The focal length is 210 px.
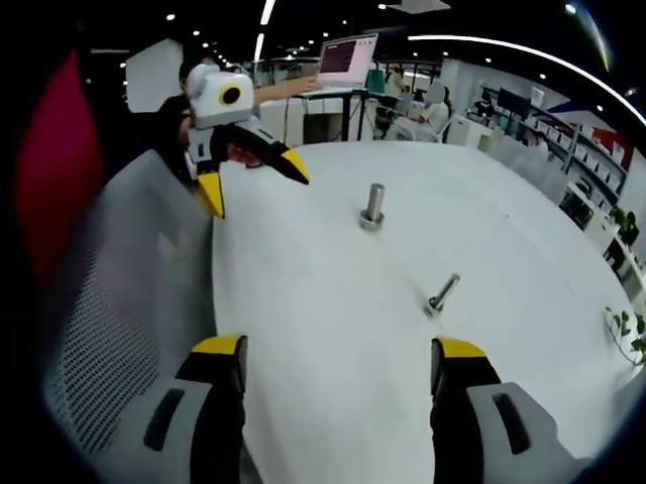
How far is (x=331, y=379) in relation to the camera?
163 mm

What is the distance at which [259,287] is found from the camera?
23.2cm

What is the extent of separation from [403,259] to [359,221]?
0.309 feet

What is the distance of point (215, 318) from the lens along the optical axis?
7.86 inches

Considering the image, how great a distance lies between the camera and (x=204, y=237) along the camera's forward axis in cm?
30.5

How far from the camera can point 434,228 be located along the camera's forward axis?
1.064 feet

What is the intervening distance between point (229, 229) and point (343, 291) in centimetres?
20.0

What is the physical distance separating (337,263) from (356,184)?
218 mm

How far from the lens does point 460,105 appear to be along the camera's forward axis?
3261 mm

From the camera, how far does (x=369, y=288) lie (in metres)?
0.24

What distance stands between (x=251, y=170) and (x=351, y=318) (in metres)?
0.41

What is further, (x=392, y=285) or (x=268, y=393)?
(x=392, y=285)

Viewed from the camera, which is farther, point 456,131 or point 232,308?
point 456,131

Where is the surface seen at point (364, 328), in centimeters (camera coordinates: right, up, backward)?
(3.4, -8.2, -20.2)

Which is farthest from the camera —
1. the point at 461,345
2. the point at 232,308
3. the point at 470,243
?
the point at 470,243

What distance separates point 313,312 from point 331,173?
32.6cm

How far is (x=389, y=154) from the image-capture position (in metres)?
0.57

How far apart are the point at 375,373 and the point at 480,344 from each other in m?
0.13

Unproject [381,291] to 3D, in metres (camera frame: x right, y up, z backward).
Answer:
(0.057, -0.051, -0.234)

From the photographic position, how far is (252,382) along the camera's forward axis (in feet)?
0.51

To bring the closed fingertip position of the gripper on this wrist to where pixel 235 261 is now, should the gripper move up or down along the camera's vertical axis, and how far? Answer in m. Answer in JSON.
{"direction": "up", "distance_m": 0.042}

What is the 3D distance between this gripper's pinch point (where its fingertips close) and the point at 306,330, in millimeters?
81

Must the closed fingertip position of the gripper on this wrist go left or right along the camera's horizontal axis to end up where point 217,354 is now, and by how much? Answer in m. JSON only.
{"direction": "left", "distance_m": 0.054}

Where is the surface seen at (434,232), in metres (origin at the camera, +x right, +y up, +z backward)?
(0.168, 0.023, -0.316)

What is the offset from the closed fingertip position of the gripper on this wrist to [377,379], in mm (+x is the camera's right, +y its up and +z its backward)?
(38, -58, -38)

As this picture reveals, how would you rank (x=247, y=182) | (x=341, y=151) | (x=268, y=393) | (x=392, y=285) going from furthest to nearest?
(x=341, y=151), (x=247, y=182), (x=392, y=285), (x=268, y=393)

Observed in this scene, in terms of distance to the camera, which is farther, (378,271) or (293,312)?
(378,271)
